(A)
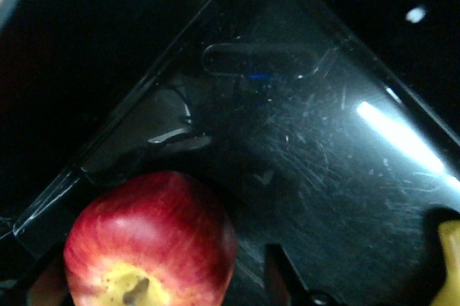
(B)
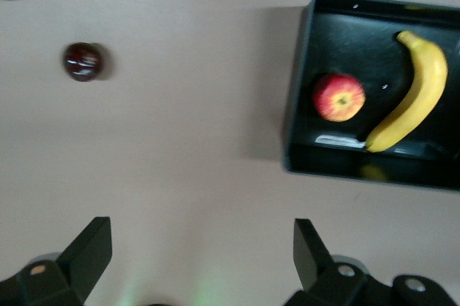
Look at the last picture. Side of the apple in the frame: right.
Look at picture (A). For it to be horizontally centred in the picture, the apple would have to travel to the right.
